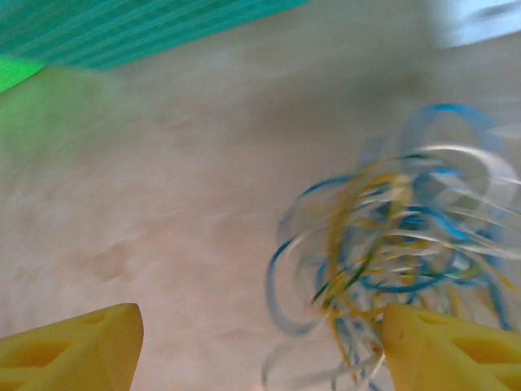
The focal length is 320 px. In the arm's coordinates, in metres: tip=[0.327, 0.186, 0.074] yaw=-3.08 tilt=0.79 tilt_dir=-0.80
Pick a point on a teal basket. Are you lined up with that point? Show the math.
Teal basket: at (107, 34)
Where the gripper would land if it went straight down: (337, 290)
Offset right in the picture ≈ -0.107 m
Offset up in the picture ≈ 0.135 m
Picture right, in the arm's axes = (cos(yaw), sin(yaw)) = (cos(-3.08), sin(-3.08)) = (-0.998, -0.062)
Picture up, in the arm's axes = (-sin(yaw), cos(yaw)) = (0.062, -0.998)
Move = offset right × picture right + offset up × picture up = -0.107 × (-0.998, -0.062) + 0.135 × (0.062, -0.998) = (0.115, -0.128) m
New position = tip + move = (0.327, 0.186) + (0.115, -0.128) = (0.442, 0.058) m
Distance to move = √(0.115² + (-0.128)²) = 0.172 m
Lined up (within 0.02 m)? 0.172 ≥ 0.02, so no
